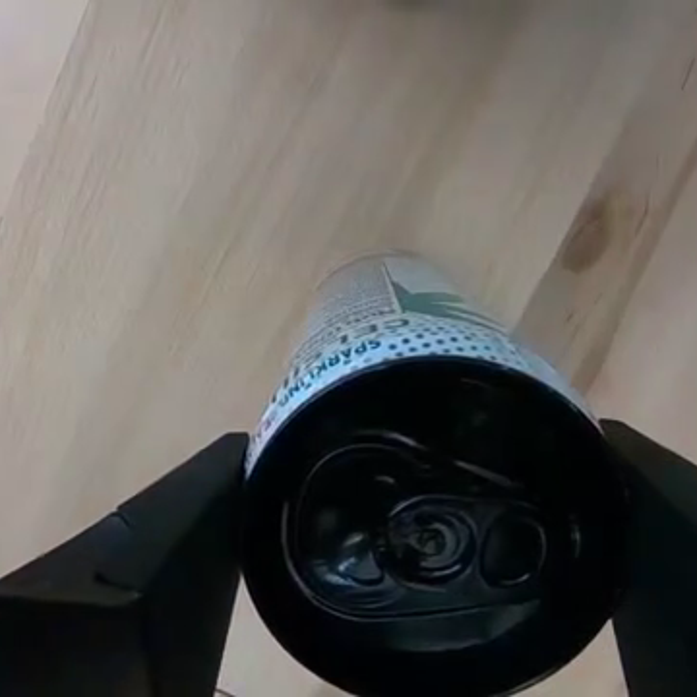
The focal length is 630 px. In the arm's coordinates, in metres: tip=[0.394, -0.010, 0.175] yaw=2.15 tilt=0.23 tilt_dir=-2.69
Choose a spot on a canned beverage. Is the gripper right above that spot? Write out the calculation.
Canned beverage: pixel (432, 525)
Spot straight below the gripper: (385, 463)
Gap right in the picture ≈ 0.005 m
Gap up in the picture ≈ -0.005 m
Picture right, in the arm's axes = (cos(yaw), sin(yaw)) = (cos(2.15), sin(2.15)) = (-0.547, 0.837)
Picture up, in the arm's axes = (-sin(yaw), cos(yaw)) = (-0.837, -0.547)
Move = gap right × picture right + gap up × picture up = 0.005 × (-0.547, 0.837) + (-0.005) × (-0.837, -0.547) = (0.001, 0.007) m
New position = tip + move = (0.394, -0.010) + (0.001, 0.007) = (0.395, -0.003) m
Length of the move = √(0.001² + 0.007²) = 0.007 m
Lined up (within 0.02 m)? 0.007 < 0.02, so yes
